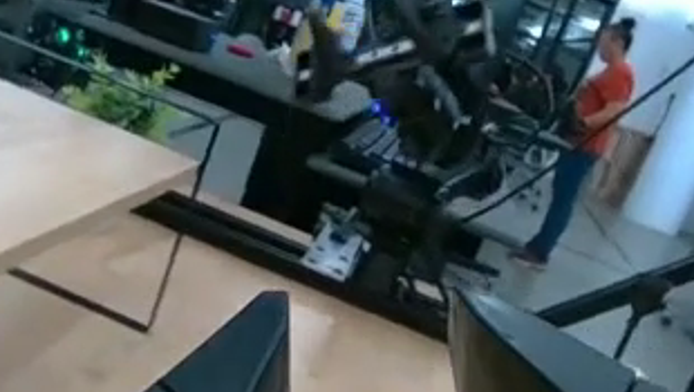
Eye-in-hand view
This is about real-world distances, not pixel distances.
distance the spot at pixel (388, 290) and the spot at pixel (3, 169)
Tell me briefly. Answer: Best guess: 502 mm.
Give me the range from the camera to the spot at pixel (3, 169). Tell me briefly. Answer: Depth: 373 mm.
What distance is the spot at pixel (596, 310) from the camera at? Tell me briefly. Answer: It's about 766 mm away.
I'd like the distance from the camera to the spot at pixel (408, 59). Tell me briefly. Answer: Roughly 627 mm from the viewpoint.
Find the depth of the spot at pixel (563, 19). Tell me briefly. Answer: It's 4414 mm away.
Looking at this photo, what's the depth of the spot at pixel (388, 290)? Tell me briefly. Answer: Somewhere near 805 mm.
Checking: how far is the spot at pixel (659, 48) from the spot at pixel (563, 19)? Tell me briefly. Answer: Looks like 586 mm.
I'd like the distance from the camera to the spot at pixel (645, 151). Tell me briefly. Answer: I'd estimate 4663 mm.
